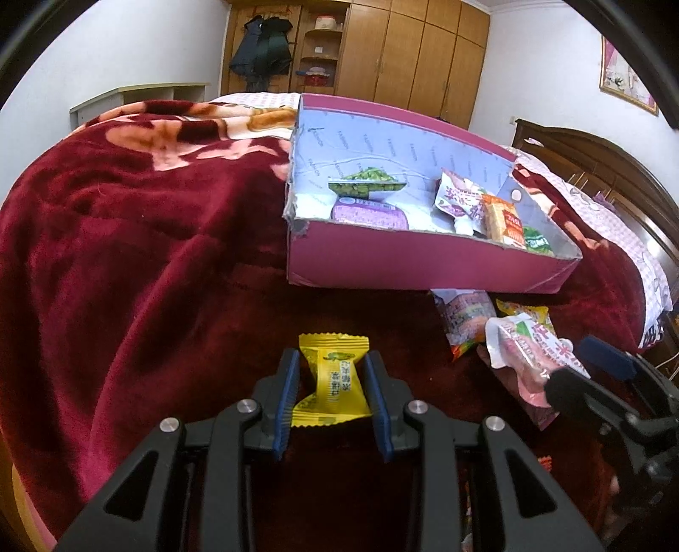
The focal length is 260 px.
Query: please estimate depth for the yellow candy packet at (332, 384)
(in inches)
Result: 4.0
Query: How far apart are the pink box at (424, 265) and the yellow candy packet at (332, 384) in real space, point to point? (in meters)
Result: 0.086
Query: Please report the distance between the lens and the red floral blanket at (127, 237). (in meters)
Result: 0.124
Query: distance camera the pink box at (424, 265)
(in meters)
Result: 0.142
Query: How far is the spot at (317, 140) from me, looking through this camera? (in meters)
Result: 0.227
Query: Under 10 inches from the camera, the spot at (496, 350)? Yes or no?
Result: Yes
